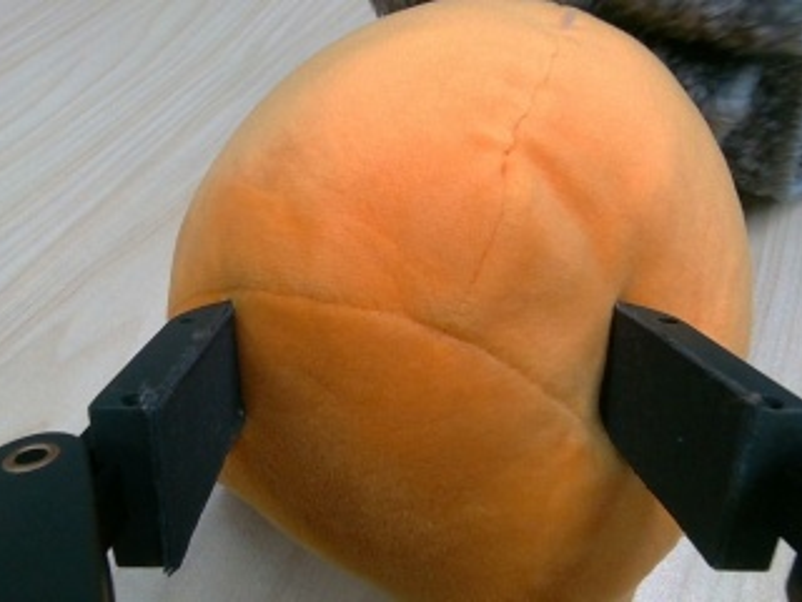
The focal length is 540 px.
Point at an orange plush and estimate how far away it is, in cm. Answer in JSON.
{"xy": [469, 186], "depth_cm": 8.0}
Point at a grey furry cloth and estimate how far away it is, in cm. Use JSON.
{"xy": [738, 46], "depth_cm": 15.3}
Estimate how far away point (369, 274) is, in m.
0.081
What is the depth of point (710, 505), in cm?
6.6
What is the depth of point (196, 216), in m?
0.097
